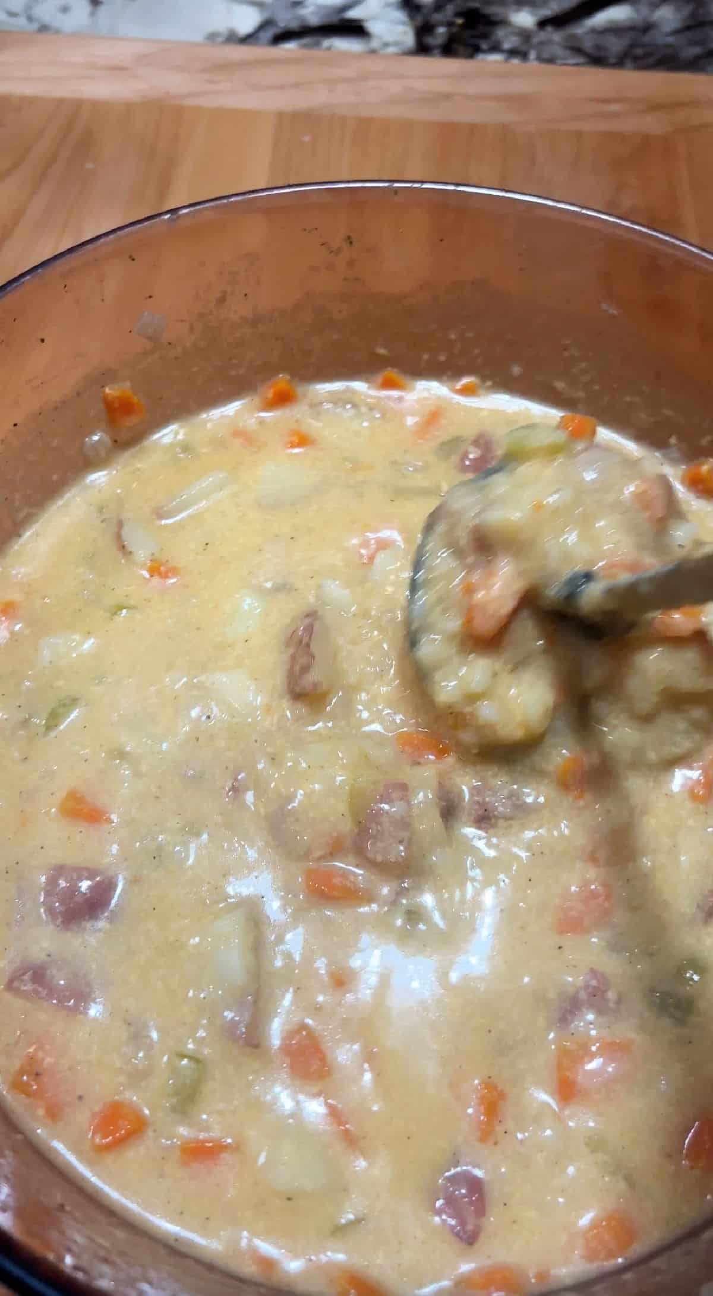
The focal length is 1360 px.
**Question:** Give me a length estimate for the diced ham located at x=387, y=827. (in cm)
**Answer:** around 2 cm

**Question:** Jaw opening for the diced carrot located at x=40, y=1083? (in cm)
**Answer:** around 1 cm

